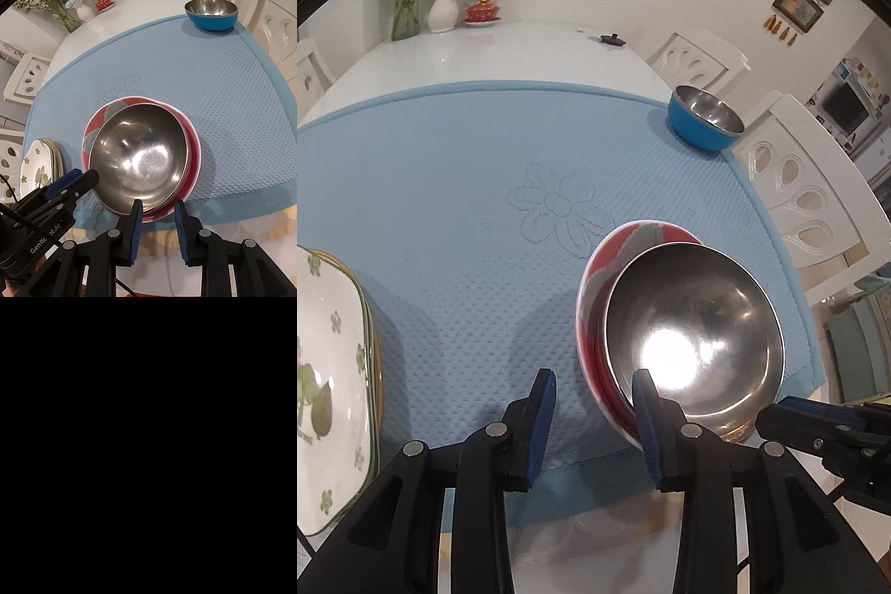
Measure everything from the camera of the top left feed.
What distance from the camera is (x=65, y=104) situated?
34.2cm

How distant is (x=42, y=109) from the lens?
0.40 metres

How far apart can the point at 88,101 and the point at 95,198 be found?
20.6 centimetres

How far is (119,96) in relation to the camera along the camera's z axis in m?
0.27

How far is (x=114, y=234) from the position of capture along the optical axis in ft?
0.23

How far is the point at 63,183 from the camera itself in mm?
158

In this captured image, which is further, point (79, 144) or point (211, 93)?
point (79, 144)

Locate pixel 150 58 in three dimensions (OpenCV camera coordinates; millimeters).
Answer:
(3, -186, 270)

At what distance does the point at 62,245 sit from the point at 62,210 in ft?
0.12

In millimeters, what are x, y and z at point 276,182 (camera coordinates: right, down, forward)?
(164, 39, 138)

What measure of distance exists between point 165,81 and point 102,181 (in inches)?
7.50

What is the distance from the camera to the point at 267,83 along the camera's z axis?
0.554ft

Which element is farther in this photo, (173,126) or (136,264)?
(136,264)

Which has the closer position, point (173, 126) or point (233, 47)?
point (173, 126)

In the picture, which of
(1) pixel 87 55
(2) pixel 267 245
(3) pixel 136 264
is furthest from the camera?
(1) pixel 87 55

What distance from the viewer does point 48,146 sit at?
0.817 ft

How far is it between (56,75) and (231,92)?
55.7 cm

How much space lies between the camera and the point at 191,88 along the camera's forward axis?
8.62 inches

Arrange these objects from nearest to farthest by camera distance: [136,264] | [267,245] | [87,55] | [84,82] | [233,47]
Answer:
[267,245]
[136,264]
[233,47]
[84,82]
[87,55]

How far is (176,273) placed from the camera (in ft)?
0.53

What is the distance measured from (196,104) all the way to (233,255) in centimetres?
19.9

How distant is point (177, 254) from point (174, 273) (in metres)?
0.04

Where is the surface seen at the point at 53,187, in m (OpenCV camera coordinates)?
(-0.113, 0.042, 0.148)
